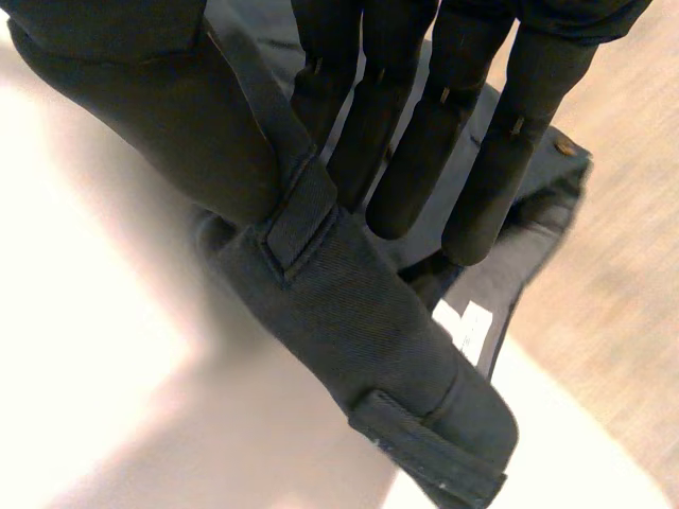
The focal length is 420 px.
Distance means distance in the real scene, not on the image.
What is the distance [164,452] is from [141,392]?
3.3 centimetres

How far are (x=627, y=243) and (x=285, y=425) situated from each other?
0.495 metres

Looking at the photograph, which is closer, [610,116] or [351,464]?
[351,464]

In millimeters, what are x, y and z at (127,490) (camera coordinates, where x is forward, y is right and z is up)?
(187, -94, -108)

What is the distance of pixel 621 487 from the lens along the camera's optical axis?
49.1cm

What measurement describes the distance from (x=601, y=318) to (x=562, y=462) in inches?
8.14

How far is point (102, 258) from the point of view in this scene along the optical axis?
0.251 m

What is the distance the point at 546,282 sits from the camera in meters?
0.579

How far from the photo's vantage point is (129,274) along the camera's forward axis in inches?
10.04

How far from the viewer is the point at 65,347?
0.210m

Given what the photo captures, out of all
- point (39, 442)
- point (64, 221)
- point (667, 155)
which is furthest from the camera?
point (667, 155)

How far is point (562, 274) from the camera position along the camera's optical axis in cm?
56.8

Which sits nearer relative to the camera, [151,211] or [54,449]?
[54,449]

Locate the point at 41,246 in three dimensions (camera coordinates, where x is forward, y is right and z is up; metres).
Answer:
(0.234, -0.166, 0.003)

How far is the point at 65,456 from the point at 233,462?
0.259 ft

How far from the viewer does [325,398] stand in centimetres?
28.2

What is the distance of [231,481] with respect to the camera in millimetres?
214

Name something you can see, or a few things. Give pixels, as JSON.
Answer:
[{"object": "waistband", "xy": [372, 317]}]
